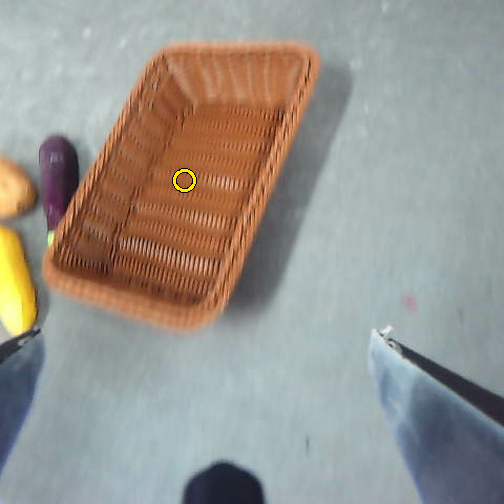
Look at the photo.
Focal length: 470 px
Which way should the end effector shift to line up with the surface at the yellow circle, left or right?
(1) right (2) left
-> 2
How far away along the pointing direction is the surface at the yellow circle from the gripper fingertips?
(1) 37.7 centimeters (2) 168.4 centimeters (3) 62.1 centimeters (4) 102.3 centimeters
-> 1
